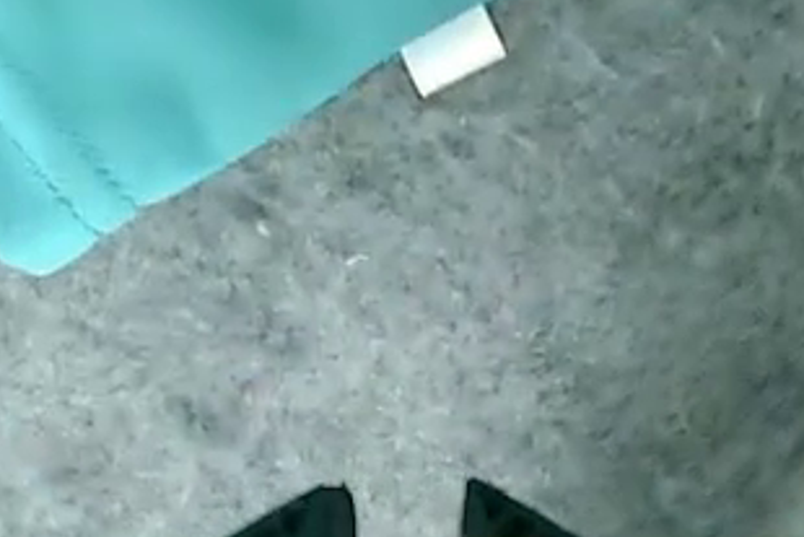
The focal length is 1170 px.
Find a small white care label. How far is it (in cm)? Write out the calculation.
Pixel: (457, 47)
Endpoints: (411, 72), (497, 29)
Span in pixels = sqrt((497 - 411)**2 + (72 - 29)**2) = 96 px
True span ~ 1.4 cm
Depth = focal length * true span / span in pixels = 1170 * 1.4 / 96 = 17.1 cm
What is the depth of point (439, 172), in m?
0.179
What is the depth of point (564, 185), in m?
0.182
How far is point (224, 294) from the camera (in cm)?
18.6
